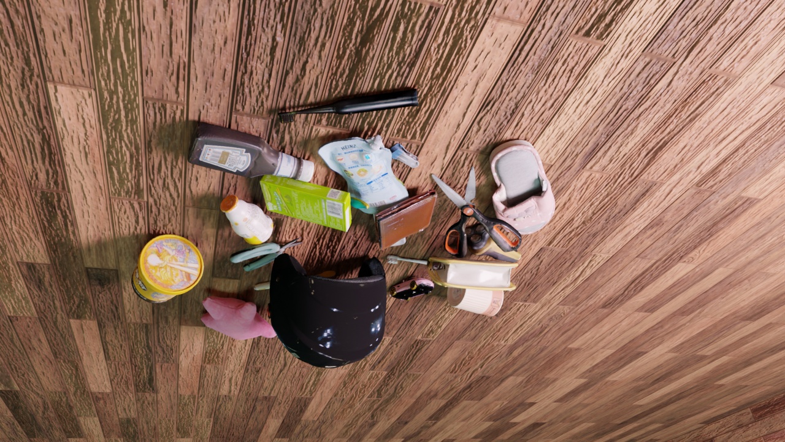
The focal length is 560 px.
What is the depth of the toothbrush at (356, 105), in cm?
84.6
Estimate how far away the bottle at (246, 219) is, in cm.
101.9
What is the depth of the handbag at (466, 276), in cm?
116.9
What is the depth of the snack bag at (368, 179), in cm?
96.5
